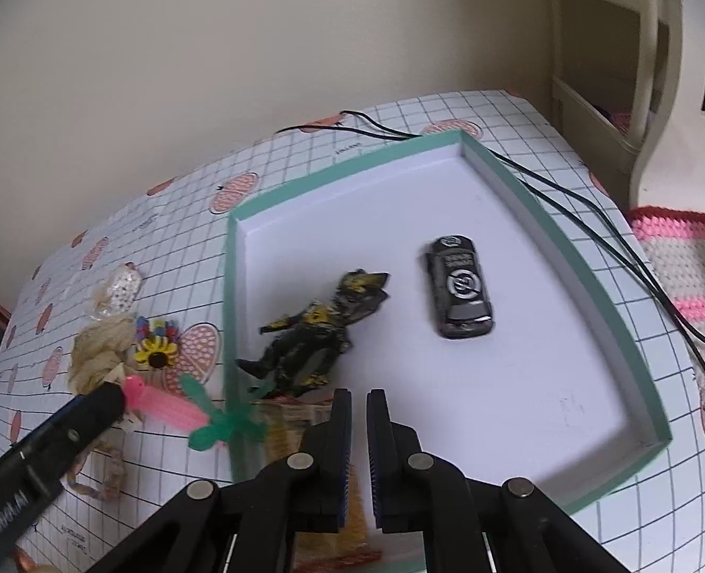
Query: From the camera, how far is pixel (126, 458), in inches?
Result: 7.8 in
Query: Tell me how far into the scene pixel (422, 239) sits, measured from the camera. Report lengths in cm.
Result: 23.5 cm
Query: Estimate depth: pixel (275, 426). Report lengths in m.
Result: 0.156 m
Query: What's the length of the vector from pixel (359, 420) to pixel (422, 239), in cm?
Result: 13.5 cm
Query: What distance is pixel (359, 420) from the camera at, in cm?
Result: 17.4 cm
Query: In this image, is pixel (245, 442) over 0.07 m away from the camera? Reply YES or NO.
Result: YES
